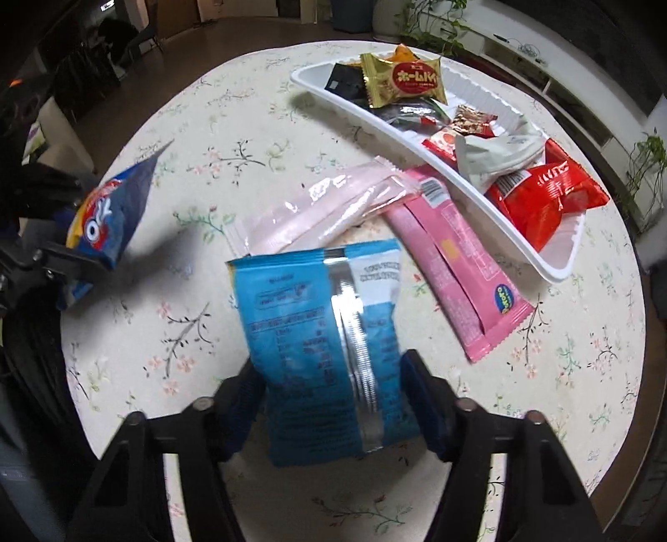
Tell me which of the pink packet at (485, 283) and the blue roll cake packet at (316, 311) sits nearer to the lens. Reply in plain English. Depth-wise, of the pink packet at (485, 283) and the blue roll cake packet at (316, 311), the nearer is the blue roll cake packet.
Estimate the real-world distance between the blue roll cake packet at (316, 311) and the pink packet at (485, 283). I need it in meters. Round it. Reply in plain English. The actual distance between the blue roll cake packet at (316, 311) and the pink packet at (485, 283) is close to 0.09 metres.
What's the grasp width for the blue roll cake packet at (316, 311), in meters? Round it. Reply in plain English. In reality, the blue roll cake packet at (316, 311) is 0.06 metres wide.
